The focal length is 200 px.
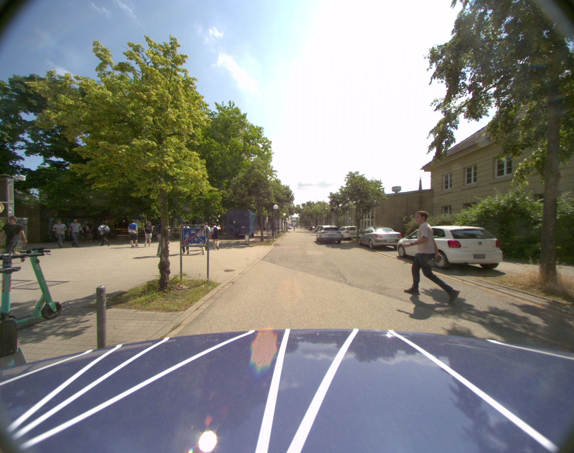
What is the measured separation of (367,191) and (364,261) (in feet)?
30.0

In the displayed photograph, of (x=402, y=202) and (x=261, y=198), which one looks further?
(x=402, y=202)

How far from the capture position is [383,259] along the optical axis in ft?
32.1

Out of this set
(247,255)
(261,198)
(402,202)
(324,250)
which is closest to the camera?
(247,255)

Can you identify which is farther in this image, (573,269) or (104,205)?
(104,205)

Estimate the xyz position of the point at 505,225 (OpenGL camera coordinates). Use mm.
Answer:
(9562, 160, -8872)

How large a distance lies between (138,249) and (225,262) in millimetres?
7744

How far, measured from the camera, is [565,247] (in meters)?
7.52

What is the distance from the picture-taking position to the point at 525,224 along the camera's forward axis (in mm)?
8312

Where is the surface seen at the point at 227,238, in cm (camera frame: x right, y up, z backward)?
(-685, -108, -2292)

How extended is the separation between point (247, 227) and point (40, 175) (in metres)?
19.8

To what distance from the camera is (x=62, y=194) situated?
56.0 feet

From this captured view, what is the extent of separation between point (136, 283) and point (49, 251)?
11.0 metres

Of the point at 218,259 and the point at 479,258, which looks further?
the point at 218,259

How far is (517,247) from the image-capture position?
8304 mm

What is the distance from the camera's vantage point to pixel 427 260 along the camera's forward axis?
13.0ft

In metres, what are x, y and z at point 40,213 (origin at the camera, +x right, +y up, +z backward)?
(-20.54, 1.30, -16.69)

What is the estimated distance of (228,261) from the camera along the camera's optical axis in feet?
31.5

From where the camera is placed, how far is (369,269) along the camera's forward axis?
302 inches

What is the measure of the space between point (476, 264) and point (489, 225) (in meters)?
4.96

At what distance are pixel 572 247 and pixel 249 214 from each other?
19879mm

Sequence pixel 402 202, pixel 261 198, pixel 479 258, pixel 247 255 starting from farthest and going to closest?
pixel 402 202, pixel 261 198, pixel 247 255, pixel 479 258

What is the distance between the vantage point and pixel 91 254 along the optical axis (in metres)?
10.8
